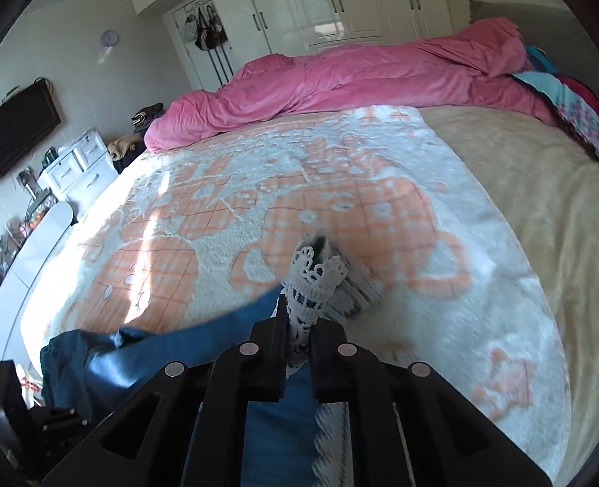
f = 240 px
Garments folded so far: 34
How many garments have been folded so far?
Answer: 34 garments have been folded so far.
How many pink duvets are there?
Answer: There is one pink duvet.
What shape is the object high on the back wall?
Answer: It is round.
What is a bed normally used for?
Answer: It is normally used for sleeping or resting.
I need to know: is the pink duvet @ (x=339, y=83) over 40 inches from the camera?
Answer: No
